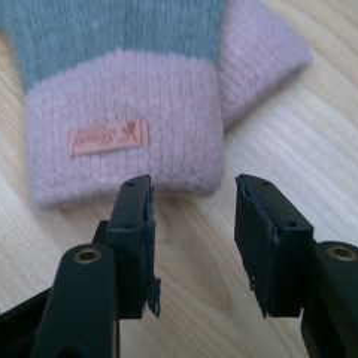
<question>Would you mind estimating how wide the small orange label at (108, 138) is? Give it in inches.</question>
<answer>0.5in.</answer>
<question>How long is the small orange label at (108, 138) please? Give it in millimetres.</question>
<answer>33mm.</answer>
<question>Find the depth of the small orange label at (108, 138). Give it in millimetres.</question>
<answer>131mm.</answer>
